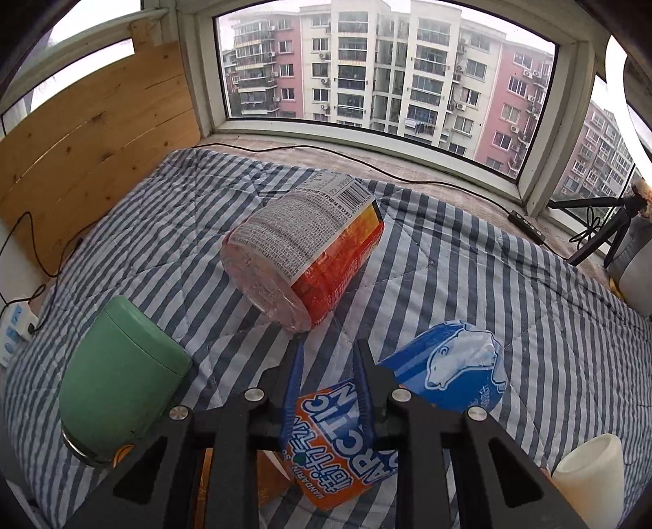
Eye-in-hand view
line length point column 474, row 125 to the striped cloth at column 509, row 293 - 29.4 cm
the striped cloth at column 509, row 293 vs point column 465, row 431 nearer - point column 465, row 431
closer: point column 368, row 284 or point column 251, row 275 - point column 251, row 275
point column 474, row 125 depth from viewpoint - 30.2 cm
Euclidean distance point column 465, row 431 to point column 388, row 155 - 41.4 cm
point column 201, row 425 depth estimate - 6.5 cm
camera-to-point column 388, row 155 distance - 37.6 cm
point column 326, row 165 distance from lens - 34.9 cm
